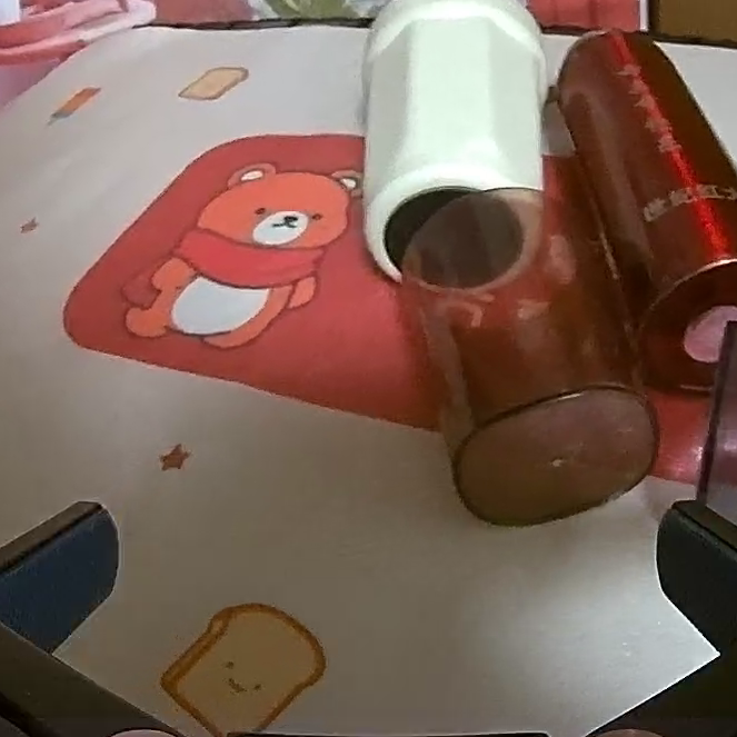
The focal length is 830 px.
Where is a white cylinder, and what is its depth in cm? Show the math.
Pixel: (455, 55)
Opposite edges: (365, 128), (542, 130)
Span in pixels = sqrt((542 - 365)**2 + (130 - 128)**2) = 177 px
Physical span ~ 7.1 cm
Depth = focal length * physical span / span in pixels = 830 * 7.1 / 177 = 33.3 cm
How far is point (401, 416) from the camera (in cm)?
29.4
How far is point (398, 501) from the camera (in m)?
0.267
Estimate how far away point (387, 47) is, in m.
0.360
